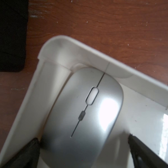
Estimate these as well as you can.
<question>State the distance between the gripper fingertips and the shiny silver mouse at [84, 110].</question>
<answer>That's about 27 mm.</answer>
